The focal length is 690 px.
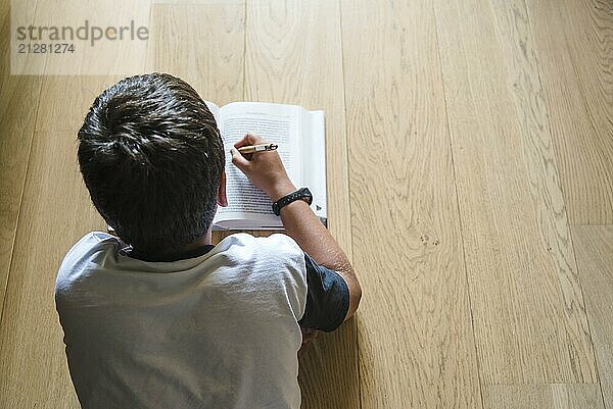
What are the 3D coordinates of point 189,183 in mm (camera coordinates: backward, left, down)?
(-735, 124, -23)

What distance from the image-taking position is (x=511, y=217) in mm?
1197

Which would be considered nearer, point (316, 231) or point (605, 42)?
point (316, 231)

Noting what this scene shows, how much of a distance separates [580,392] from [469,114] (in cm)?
52

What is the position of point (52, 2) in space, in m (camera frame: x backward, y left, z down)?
(-1.39, 0.51, -0.41)

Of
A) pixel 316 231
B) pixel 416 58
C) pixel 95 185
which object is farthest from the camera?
pixel 416 58

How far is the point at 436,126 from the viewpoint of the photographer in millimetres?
1270

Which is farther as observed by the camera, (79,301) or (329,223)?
(329,223)

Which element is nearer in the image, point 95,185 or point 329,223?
point 95,185

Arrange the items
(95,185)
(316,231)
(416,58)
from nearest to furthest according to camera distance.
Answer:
(95,185) < (316,231) < (416,58)

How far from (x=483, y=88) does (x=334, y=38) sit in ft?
0.99

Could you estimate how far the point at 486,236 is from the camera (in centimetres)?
118

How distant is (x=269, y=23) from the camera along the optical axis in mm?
1363

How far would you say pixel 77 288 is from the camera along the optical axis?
2.52 ft

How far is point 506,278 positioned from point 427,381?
222 millimetres

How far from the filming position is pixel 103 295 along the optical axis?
76cm

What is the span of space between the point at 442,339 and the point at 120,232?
57 cm

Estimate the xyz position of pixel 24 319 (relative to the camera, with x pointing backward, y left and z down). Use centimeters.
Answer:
(-111, 45, 18)

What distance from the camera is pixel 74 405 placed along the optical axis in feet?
3.44

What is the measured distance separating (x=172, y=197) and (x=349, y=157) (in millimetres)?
558

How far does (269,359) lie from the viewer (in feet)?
2.56

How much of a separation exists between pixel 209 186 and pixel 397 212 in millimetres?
506

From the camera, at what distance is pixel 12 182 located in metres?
1.22
